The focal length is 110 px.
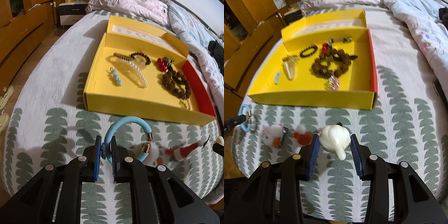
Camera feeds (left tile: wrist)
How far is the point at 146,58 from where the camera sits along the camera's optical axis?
0.310m

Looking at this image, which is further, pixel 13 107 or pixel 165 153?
pixel 13 107

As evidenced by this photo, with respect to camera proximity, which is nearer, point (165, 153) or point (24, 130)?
point (24, 130)

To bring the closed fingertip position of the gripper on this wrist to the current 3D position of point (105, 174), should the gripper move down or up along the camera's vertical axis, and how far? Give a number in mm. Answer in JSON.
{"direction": "down", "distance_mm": 71}

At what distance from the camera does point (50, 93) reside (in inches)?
7.86

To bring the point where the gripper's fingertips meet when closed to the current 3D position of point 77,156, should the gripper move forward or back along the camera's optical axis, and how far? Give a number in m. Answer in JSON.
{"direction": "forward", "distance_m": 0.032}

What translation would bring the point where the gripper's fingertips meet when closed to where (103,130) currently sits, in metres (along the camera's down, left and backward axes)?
(-0.002, 0.006, -0.063)

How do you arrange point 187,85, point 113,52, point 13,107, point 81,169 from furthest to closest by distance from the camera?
point 13,107, point 113,52, point 187,85, point 81,169

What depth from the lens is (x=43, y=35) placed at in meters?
0.765

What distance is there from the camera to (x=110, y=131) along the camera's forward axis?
111 mm

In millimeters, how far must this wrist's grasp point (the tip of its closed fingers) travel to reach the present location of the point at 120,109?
74

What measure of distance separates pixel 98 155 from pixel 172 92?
259 millimetres

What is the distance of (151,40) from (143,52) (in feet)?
0.252

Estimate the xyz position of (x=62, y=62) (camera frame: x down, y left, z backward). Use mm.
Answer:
(-134, 129, -242)

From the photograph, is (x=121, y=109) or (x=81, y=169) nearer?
(x=81, y=169)

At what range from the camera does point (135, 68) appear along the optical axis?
0.233 metres

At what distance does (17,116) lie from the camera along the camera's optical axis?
174mm

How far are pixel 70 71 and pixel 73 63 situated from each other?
2.9 centimetres

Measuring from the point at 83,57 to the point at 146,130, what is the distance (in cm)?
24.7

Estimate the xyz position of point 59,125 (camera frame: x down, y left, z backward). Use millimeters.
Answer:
(24, 96, -177)

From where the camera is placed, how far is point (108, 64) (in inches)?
10.39

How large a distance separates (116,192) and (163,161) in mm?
113

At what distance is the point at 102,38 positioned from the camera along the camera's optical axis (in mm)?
244

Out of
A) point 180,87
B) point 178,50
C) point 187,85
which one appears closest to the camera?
point 187,85

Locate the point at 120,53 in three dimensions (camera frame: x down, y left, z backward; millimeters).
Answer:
(-187, -31, -303)

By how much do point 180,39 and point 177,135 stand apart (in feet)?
2.475

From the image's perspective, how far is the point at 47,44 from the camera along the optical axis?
88.5 cm
